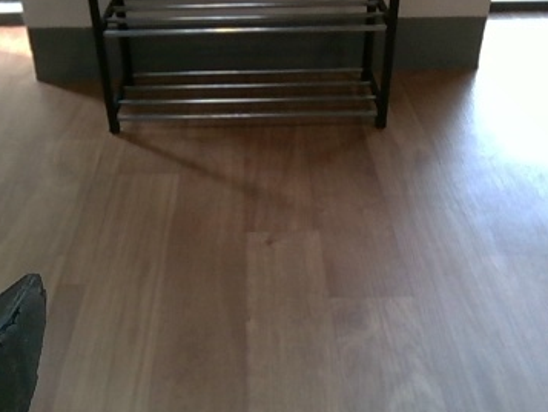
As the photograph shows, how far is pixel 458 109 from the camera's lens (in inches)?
48.91

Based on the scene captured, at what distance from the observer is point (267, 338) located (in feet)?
2.465

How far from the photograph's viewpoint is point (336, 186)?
1.005m

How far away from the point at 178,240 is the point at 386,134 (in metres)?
0.475

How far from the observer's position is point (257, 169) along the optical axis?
1045 millimetres

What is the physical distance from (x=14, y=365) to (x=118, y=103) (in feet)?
3.828

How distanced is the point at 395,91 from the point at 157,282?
726 millimetres

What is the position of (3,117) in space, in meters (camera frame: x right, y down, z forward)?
(-0.536, -0.175, 1.180)

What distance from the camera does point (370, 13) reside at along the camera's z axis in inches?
47.53

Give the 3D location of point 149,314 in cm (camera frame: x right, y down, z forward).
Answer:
(-15.7, 13.6, 77.8)

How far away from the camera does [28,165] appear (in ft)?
3.412

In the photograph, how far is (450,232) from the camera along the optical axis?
912mm

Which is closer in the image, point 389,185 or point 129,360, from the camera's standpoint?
point 129,360

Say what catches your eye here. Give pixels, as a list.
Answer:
- shoe rack (246, 14)

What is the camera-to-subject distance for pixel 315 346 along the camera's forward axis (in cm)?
74.5

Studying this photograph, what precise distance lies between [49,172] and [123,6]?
0.396 m

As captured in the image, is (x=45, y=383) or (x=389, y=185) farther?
(x=389, y=185)

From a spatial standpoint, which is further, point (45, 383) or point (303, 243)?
point (303, 243)
